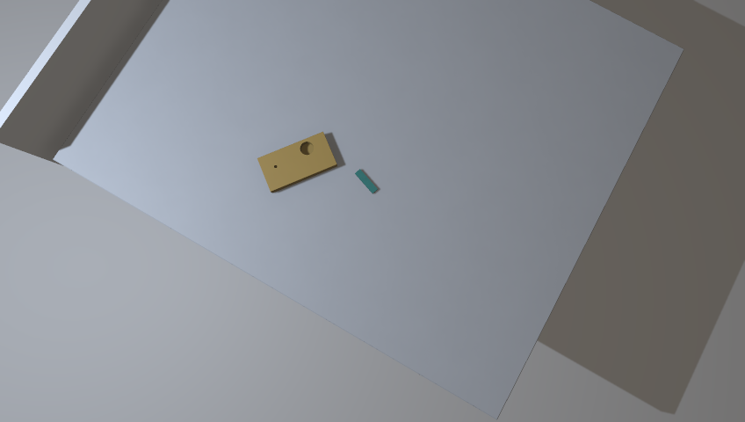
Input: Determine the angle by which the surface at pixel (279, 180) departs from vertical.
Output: Around 90 degrees
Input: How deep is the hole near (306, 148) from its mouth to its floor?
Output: Around 0.7 inches
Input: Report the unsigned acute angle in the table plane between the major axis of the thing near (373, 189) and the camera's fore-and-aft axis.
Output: Around 45 degrees
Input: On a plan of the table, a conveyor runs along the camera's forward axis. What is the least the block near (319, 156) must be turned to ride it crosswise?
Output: Around 23 degrees
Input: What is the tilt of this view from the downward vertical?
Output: Around 8 degrees
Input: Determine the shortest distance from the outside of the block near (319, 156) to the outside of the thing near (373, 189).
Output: Around 1.7 inches
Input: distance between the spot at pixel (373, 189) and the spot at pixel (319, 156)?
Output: Around 5.6 inches
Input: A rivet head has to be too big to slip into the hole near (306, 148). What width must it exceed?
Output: Around 1.2 inches
